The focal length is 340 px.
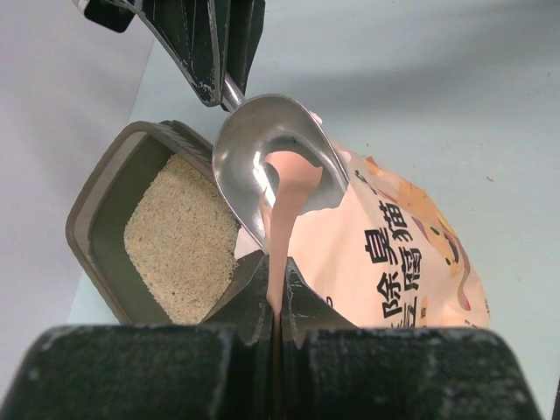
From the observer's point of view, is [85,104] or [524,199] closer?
[524,199]

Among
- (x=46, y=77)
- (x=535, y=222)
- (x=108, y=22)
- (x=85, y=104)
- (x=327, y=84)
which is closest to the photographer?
(x=108, y=22)

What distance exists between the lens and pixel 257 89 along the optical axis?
0.52 meters

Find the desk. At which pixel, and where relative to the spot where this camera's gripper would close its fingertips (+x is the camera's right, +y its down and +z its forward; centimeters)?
(455, 105), offset (19.7, -13.9, 23.5)

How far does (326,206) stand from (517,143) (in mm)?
279

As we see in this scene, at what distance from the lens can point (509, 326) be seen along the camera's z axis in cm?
32.5

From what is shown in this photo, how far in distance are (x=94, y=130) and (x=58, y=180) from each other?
0.356ft

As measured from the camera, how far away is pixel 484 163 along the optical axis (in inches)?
14.19

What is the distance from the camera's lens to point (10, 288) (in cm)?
54.6

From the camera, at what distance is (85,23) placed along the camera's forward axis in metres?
0.56

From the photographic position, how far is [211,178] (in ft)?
1.36

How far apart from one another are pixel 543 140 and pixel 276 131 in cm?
29.5

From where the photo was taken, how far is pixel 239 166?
8.76 inches

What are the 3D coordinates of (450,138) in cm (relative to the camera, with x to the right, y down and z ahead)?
(18.8, -8.3, 38.1)

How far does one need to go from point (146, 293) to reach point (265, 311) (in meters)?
0.50

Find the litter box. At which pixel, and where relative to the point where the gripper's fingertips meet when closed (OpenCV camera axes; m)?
(90, 192), offset (-0.277, -0.048, 0.343)

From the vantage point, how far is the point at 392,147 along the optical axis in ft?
1.34

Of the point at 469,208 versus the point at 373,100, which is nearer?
the point at 469,208

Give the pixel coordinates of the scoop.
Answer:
[276, 149]

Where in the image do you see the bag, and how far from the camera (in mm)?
(394,254), 197 mm

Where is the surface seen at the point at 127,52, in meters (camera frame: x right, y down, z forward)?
(-0.289, -0.296, 0.628)
